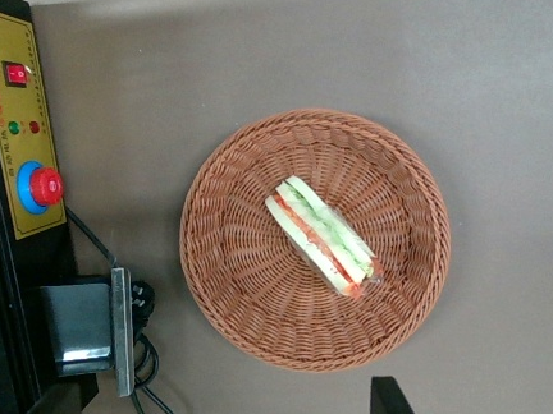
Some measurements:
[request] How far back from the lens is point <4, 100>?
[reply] 0.518 m
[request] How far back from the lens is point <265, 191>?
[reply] 0.570 m
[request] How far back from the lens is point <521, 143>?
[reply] 0.540 m
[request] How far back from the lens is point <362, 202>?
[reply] 0.558 m
